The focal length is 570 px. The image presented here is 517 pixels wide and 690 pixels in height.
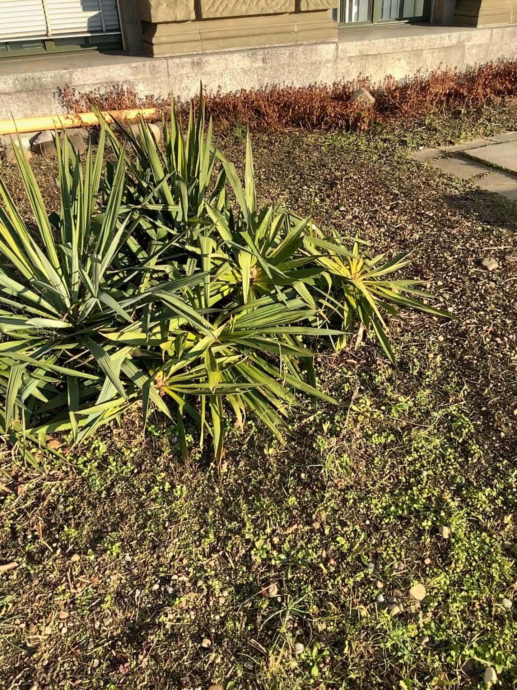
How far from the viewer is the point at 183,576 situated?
152 cm

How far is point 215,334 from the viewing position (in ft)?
6.66

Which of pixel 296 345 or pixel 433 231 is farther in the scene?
pixel 433 231

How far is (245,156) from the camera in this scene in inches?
99.2

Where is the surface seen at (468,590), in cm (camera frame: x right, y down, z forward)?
(55, 66, 148)

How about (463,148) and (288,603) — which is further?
(463,148)

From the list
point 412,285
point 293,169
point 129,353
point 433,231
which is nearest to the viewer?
point 129,353

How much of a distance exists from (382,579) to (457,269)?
1712 mm

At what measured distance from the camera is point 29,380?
69.9 inches

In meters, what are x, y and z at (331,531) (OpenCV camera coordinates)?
(0.21, 0.55, 1.62)

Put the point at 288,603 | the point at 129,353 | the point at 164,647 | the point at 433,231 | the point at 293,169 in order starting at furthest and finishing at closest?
the point at 293,169 > the point at 433,231 > the point at 129,353 > the point at 288,603 > the point at 164,647

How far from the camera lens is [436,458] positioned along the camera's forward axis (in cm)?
182

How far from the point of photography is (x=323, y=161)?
4.35 m

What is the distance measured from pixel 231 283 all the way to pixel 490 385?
1.03 metres

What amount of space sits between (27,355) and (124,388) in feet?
1.42

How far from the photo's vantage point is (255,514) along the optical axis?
169 centimetres

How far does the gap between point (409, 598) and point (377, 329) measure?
1.12 metres

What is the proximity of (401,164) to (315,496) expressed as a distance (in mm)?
3259

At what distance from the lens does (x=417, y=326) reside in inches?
93.9

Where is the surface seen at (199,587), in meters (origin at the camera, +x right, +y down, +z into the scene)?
(-0.15, 0.66, 1.50)

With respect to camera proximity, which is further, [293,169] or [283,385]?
[293,169]

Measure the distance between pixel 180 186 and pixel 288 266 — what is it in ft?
1.73

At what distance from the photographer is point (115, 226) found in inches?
78.0
